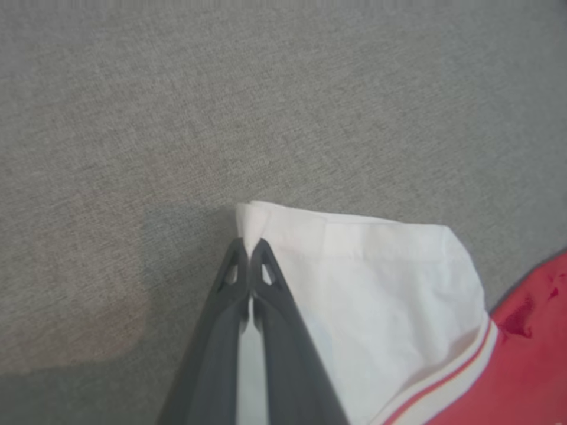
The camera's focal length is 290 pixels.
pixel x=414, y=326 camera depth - 0.135 metres.
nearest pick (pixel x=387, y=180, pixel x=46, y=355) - Pixel x=46, y=355.
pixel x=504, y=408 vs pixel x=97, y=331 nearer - Pixel x=97, y=331.
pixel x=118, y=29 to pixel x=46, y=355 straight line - 0.138 metres.
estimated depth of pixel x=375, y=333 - 0.130 metres.
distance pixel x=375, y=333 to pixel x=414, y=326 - 0.020 metres.
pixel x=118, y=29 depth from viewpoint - 0.125 metres.
